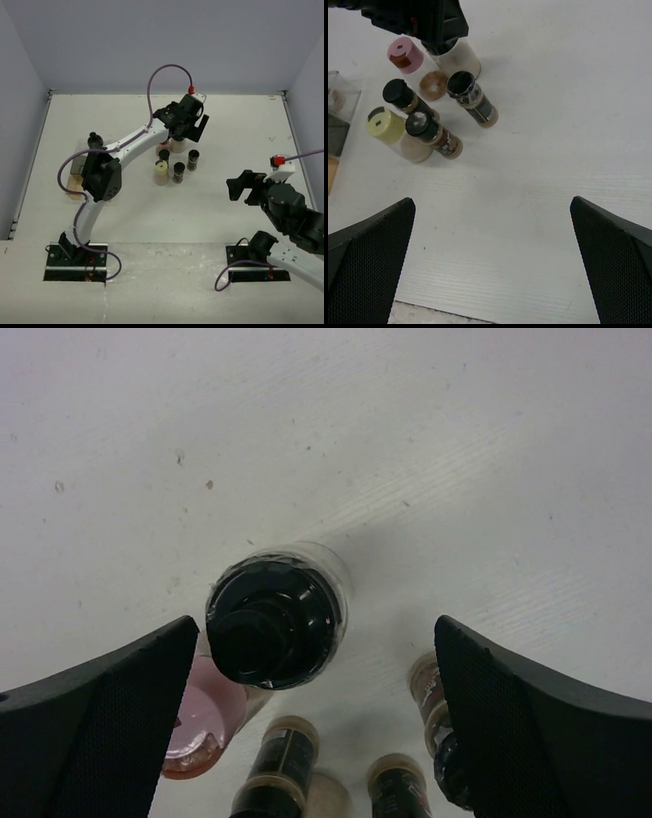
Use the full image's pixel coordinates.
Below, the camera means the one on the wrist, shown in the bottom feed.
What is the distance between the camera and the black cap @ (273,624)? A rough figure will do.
That's 13 cm.

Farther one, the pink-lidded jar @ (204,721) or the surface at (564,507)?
The surface at (564,507) lies farther out.

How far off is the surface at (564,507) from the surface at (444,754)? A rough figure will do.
They're about 18 cm apart.

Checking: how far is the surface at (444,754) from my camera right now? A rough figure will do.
It's roughly 17 cm from the lens.

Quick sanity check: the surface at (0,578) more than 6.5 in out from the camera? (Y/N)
Y.

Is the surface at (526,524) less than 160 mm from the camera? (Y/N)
N.

